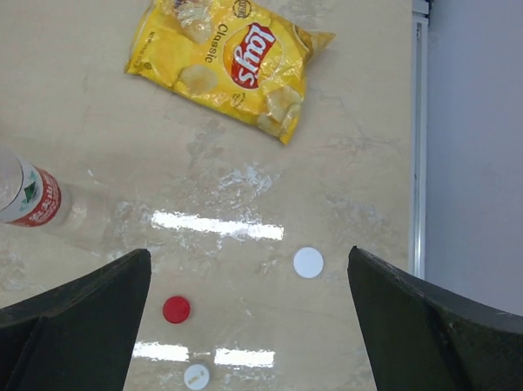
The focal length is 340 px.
Input: gripper goes 10 mm forward, fingertips short of the white cap at pixel (x=197, y=374)?
1: Yes 2: No
Output: 1
Input: In the picture, would the white cap at pixel (x=197, y=374) be moved right or left to get to the bottle?
1: left 2: right
Output: 1
Input: Is the white cap at pixel (x=197, y=374) down or up from the red cap at pixel (x=177, y=306) as it appears in the image?
1: up 2: down
Output: 2
Input: On screen, must the red cap at pixel (x=177, y=306) move down or up to reach the bottle?
1: up 2: down
Output: 1
Input: Direction check: does moving the bottle to the red cap at pixel (x=177, y=306) mean going left or right in the image?
1: left 2: right
Output: 2
